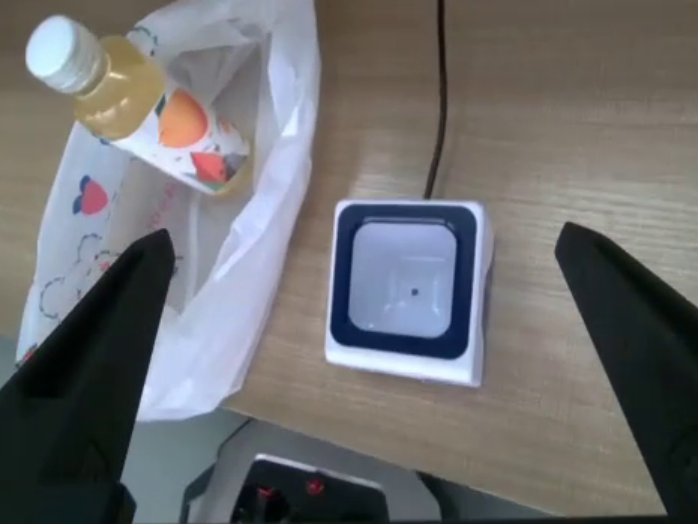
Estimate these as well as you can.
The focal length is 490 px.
From end to end, how long is the bottle at (143, 113) in centimetres? Return JSON.
Answer: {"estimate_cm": 17.5}
Please compute the straight-line distance between the bag at (237, 47) and the bottle at (143, 113). Give it in centimetres. Return JSON.
Answer: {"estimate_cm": 14.8}
To pick up the bottle at (143, 113), how wide is it across in centimetres? Return JSON.
Answer: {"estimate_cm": 5.7}
